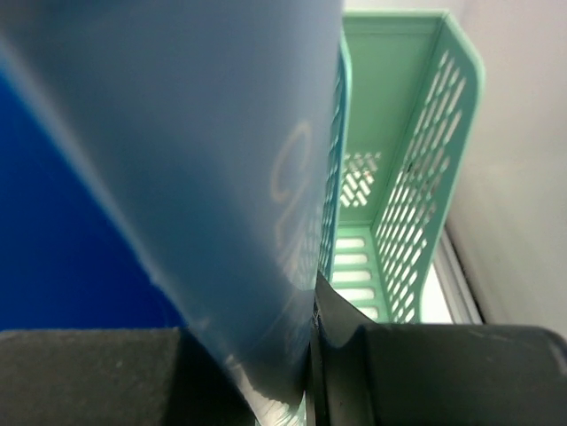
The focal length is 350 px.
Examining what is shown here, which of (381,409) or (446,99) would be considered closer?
(381,409)

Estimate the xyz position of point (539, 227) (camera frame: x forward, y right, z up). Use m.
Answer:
(0.410, 0.299, -0.014)

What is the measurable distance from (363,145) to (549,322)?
0.277 m

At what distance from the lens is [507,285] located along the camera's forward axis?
418 millimetres

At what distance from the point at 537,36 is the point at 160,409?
462 millimetres

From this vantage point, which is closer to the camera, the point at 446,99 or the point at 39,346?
the point at 39,346

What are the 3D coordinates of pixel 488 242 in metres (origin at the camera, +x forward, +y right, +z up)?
(0.455, 0.265, -0.036)

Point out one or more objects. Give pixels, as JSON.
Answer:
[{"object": "blue folder", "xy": [177, 133]}]

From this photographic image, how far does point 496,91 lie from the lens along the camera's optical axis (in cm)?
41.6

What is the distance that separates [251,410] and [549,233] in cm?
45.6

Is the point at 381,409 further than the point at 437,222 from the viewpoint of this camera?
No

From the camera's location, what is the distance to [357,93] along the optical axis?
0.303 metres

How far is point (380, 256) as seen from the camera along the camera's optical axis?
0.414m

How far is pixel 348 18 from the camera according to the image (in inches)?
10.01

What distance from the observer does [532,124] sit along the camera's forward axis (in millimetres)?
386

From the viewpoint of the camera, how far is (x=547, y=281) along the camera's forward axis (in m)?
0.386

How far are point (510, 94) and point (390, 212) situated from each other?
0.656 ft

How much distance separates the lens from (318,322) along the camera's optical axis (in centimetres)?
8.4
